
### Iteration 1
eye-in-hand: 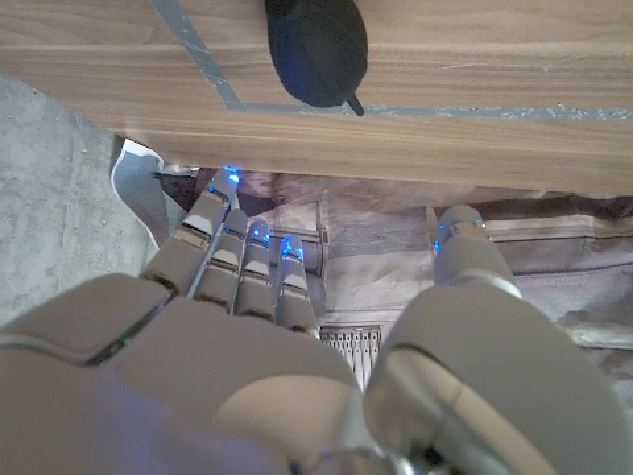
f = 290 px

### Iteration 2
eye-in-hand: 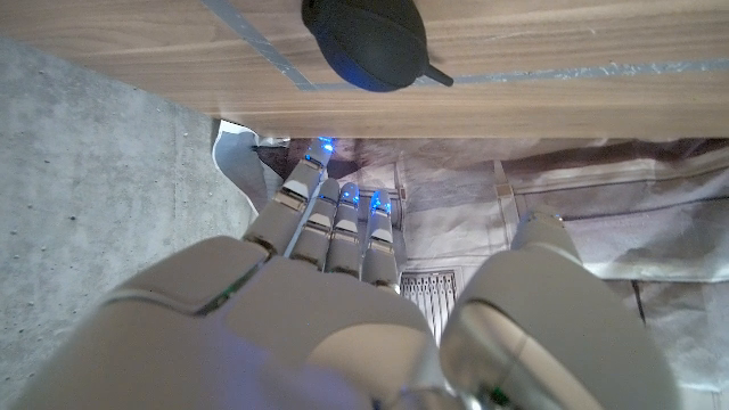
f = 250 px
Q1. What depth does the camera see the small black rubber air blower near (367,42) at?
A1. 13.5 centimetres, roughly.

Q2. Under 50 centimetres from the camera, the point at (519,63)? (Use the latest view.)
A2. Yes.

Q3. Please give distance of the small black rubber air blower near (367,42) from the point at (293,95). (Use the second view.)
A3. Approximately 21.4 centimetres.

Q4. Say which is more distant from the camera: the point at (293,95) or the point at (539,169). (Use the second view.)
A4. The point at (539,169) is deeper.

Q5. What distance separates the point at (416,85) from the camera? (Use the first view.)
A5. The depth is 25.2 centimetres.

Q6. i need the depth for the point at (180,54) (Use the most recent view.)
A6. Around 23.5 centimetres.

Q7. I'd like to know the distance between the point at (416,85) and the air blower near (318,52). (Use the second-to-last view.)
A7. Close to 13.0 centimetres.

